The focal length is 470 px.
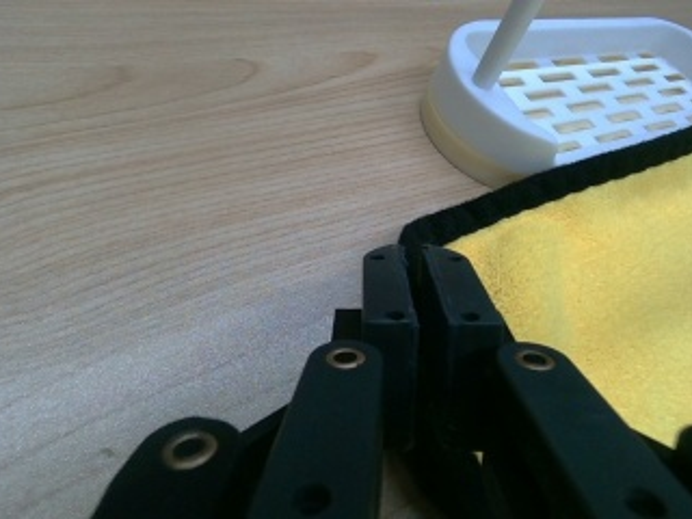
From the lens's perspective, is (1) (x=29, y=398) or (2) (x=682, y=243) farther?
(2) (x=682, y=243)

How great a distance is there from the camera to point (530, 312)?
0.113 m

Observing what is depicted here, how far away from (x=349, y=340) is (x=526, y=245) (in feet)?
0.249

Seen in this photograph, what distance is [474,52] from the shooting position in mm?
168

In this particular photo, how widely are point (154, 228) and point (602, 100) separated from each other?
18.0 cm

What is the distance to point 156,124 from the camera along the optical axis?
0.143 metres

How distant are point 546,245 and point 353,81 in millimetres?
96

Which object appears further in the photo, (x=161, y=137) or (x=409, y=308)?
(x=161, y=137)

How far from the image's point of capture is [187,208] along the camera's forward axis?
0.129m

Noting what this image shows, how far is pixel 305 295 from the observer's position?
122 millimetres

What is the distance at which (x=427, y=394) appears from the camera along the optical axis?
0.085 m

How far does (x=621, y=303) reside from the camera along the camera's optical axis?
13.8cm

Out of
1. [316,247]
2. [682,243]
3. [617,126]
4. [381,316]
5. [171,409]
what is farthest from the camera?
[617,126]

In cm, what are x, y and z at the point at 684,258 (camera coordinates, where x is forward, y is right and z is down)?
(15.6, 11.7, 0.0)

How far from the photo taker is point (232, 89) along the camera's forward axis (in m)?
0.160

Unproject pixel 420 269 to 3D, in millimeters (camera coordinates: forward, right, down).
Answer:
(98, 16, 2)

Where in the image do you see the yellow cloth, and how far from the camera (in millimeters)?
(664, 282), 147 millimeters

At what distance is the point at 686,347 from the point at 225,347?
132 mm
